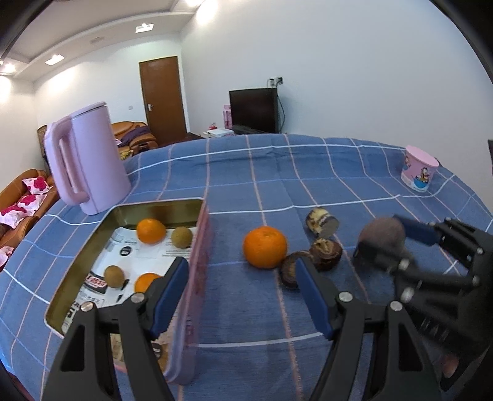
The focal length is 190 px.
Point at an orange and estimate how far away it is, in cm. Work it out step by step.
Position in the image: (264, 245)
Edges: (243, 247), (287, 247)
Apparent size = 287 - 243 = 44 px
Physical size ≈ 4.4 cm
Depth = focal length · physical size / apparent size = 190 · 4.4 / 44 = 19.0 cm
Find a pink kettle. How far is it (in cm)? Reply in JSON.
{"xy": [86, 166], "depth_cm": 25.5}
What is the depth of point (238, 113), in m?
1.849
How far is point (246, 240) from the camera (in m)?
0.187
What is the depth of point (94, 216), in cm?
29.6
